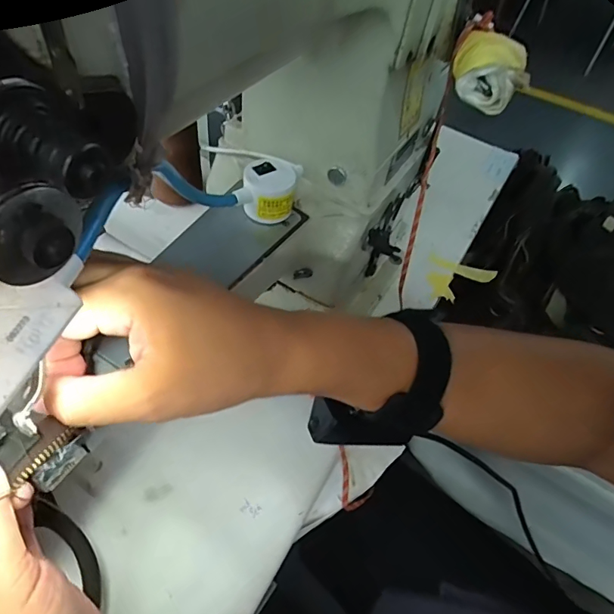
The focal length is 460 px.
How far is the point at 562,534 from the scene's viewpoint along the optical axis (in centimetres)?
75.0

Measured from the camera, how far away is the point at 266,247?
31.8 cm

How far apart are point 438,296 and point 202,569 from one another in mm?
359

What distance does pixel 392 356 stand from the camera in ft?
0.83

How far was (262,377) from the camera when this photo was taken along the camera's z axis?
0.22 m

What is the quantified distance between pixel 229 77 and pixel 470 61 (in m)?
0.14

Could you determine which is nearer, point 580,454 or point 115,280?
point 115,280

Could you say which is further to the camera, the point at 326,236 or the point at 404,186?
the point at 404,186

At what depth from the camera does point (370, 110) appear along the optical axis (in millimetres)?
297

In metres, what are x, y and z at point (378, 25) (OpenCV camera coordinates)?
(0.040, -0.158, 0.257)

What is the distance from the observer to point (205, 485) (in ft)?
1.15

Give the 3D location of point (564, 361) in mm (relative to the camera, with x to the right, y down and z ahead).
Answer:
(162, 34, 288)

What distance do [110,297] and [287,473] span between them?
214 millimetres

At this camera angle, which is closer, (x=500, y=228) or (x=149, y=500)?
(x=149, y=500)

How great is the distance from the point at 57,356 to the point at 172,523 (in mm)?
176

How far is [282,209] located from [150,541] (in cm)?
25.3

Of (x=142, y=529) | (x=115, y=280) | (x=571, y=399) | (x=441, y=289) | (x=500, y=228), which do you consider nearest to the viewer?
(x=115, y=280)

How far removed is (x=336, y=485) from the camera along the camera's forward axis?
1.246 feet

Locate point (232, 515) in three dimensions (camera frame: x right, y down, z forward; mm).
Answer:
(-55, 155, 340)

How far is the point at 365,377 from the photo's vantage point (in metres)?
0.25

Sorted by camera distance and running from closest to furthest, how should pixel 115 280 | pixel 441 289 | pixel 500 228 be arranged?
pixel 115 280
pixel 441 289
pixel 500 228

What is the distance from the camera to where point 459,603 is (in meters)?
0.41
